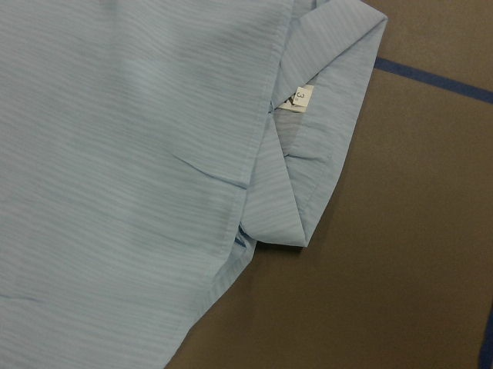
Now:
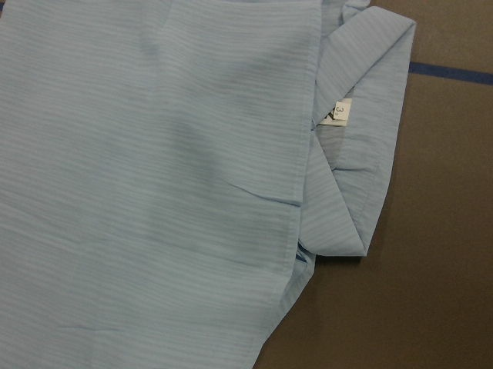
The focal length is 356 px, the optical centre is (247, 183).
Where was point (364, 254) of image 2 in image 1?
[305, 245]
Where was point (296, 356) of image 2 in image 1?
[222, 343]
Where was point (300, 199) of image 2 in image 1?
[247, 181]
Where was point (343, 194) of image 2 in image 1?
[292, 181]
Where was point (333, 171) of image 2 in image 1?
[286, 157]
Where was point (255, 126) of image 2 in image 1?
[211, 100]
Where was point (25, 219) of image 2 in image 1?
out of view
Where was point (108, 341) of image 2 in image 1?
[21, 310]
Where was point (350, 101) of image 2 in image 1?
[312, 88]
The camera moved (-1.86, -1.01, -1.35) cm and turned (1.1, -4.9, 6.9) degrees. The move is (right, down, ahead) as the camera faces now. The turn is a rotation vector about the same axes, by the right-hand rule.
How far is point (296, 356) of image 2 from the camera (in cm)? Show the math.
In image 1: (222, 343)
Lens distortion: small
Corrected for the turn = (222, 343) rotated by (-1.1, 4.9, -6.9) degrees = (272, 351)
Shift in x = 272 - 296 = -24 px
Pixels from centre = 272 - 247 = 25 px
Depth = (focal length × move right - pixels from centre × move ahead) / shift = (356 × (-1.86) - 25 × (-1.35)) / (-24) = (-662.16 - (-33.75)) / (-24) = -628.41 / (-24) = 26.2 cm
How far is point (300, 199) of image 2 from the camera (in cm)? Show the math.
In image 1: (247, 181)
Lens distortion: small
Corrected for the turn = (247, 181) rotated by (-1.1, 4.9, -6.9) degrees = (278, 186)
Shift in x = 278 - 300 = -22 px
Pixels from centre = 278 - 247 = 31 px
Depth = (focal length × move right - pixels from centre × move ahead) / shift = (356 × (-1.86) - 31 × (-1.35)) / (-22) = (-662.16 - (-41.85)) / (-22) = -620.31 / (-22) = 28.2 cm
